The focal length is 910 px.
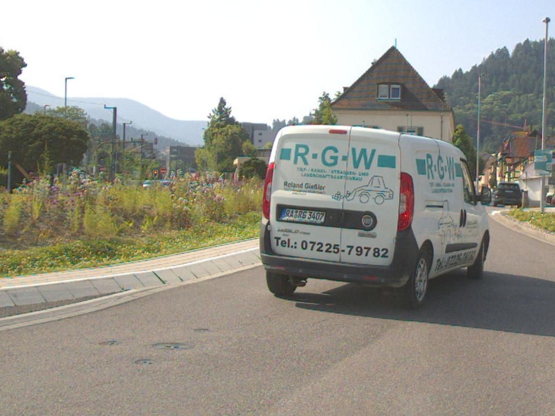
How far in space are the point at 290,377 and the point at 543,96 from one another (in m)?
24.7

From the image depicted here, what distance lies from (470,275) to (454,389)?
19.7 ft

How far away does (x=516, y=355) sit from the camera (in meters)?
7.45

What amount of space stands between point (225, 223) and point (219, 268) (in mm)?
8411

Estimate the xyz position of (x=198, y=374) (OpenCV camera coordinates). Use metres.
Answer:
(-0.57, 1.16, 6.80)

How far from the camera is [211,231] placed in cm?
1802

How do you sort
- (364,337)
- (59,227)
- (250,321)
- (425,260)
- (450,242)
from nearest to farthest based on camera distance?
(364,337)
(250,321)
(425,260)
(450,242)
(59,227)

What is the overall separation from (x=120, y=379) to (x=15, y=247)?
7598mm

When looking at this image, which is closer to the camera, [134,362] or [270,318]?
[134,362]

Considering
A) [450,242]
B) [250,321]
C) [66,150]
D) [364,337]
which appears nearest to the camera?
[364,337]

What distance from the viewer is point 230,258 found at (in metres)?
12.6

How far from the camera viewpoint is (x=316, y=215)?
357 inches

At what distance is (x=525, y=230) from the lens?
23.0 metres

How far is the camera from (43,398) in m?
6.15

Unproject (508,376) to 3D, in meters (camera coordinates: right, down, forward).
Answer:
(1.73, 1.21, 6.71)

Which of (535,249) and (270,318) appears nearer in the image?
(270,318)

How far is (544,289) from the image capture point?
11.5 m

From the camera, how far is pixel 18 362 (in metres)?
7.17

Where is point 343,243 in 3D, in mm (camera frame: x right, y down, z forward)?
(668, 343, 9115)

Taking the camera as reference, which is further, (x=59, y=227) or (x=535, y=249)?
(x=535, y=249)

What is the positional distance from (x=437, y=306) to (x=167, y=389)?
14.3 ft

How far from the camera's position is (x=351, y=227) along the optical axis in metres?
9.06

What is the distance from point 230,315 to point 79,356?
2041 mm
